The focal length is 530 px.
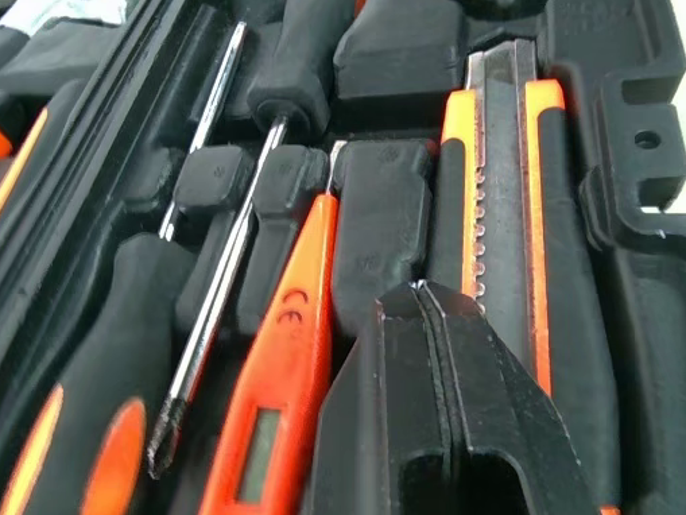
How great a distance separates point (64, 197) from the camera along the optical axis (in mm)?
140

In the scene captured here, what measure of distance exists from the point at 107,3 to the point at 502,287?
17.7 centimetres

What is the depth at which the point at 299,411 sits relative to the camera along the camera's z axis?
0.317ft

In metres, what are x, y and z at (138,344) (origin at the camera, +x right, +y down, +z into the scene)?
(-0.044, 0.019, 0.116)

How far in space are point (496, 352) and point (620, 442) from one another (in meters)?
0.03

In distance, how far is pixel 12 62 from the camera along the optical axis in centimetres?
18.5

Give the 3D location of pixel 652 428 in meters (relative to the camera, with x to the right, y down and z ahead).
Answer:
(0.049, 0.027, 0.079)

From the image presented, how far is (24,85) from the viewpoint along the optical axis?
0.18 meters

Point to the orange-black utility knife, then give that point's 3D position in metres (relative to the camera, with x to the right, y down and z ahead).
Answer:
[504,220], at (0.034, -0.008, 0.110)

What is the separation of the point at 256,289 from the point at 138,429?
0.123 feet

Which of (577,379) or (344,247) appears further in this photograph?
(344,247)

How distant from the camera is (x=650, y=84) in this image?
0.363 ft

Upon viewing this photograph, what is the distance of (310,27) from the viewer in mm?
156

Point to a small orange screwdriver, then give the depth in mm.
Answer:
(268, 448), 95 mm

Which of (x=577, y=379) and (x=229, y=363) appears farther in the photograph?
(x=229, y=363)

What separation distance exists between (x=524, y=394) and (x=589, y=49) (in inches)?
3.76

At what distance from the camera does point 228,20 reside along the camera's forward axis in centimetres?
18.0

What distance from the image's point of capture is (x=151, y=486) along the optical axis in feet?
0.36

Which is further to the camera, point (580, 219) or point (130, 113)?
point (130, 113)
